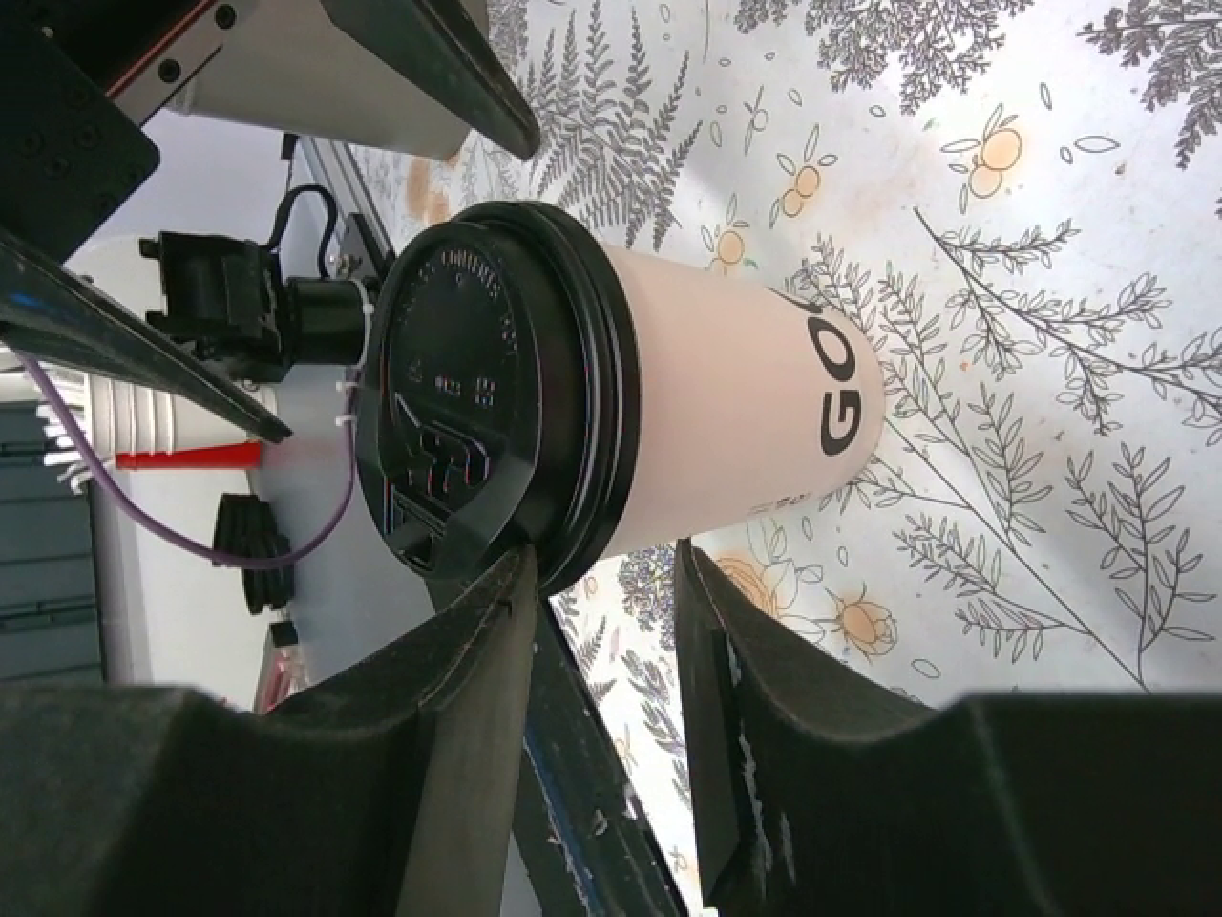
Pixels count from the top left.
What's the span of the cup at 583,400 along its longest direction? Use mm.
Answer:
~137 mm.
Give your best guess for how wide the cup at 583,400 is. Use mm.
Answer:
~68 mm.
